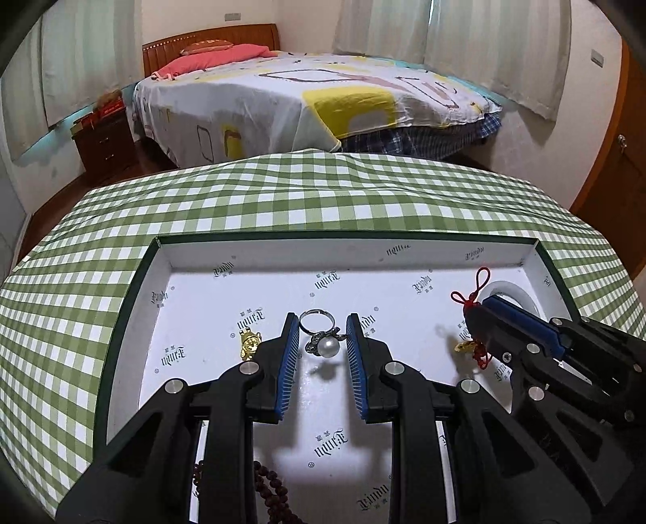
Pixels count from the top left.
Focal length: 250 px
<question>How far would I have to move to get from the point at [354, 111] to the point at [364, 140] in a straight line in metres?</question>
<answer>approx 0.065 m</answer>
<question>How far would I have to move to get from the point at [281, 309] to the point at [380, 78] in a straight line in metres?</question>
<answer>approx 0.751 m</answer>
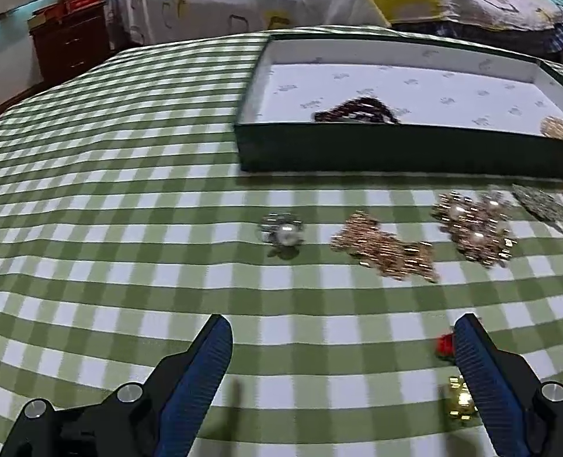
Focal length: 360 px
<question>How far would I have to move to get from the point at [145, 76] to the point at [382, 58] in a straight line in metres?</question>
<answer>approx 0.280 m</answer>
<question>How far would I have to move to get from the point at [340, 288] to the point at [364, 318] in a straight line in metres?</question>
<answer>approx 0.019 m</answer>
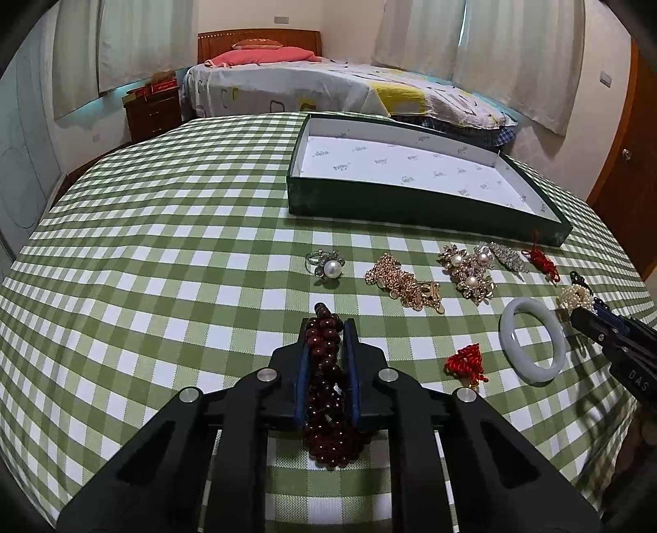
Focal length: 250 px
<question>How far would I have to move to get from the point at [341, 234] to the point at [210, 134] in a straight line in metres?</question>
<answer>approx 0.314 m</answer>
<question>How far would I have to move to get from the point at [275, 231] to the point at [271, 393] in a straight line in metres?</question>
<answer>approx 0.139 m</answer>
